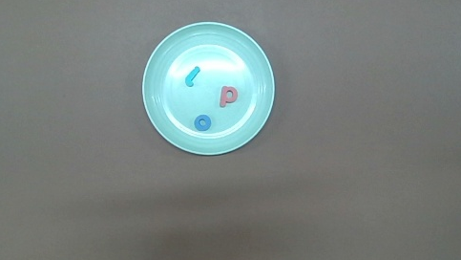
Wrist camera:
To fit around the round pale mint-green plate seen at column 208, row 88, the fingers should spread 0.198 metres.
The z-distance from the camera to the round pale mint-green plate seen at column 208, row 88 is 0.572 metres.
